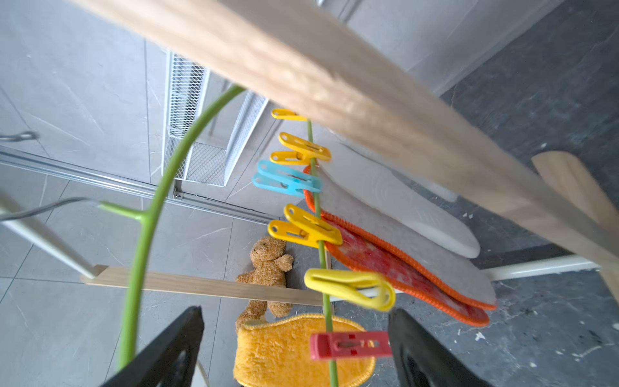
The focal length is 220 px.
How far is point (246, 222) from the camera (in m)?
0.88
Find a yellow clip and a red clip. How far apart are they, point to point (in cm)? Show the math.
Yellow clip: at (340, 284), depth ~ 14.1 cm
Red clip: at (332, 345), depth ~ 12.5 cm
Offset across the image ~ 2.8 cm
Depth offset = 14.1 - 12.5 = 1.6 cm
Straight-line distance = sqrt(offset across the image**2 + depth offset**2) = sqrt(2.8**2 + 1.6**2) = 3.2 cm
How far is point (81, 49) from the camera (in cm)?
36.5
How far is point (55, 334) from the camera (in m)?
0.52
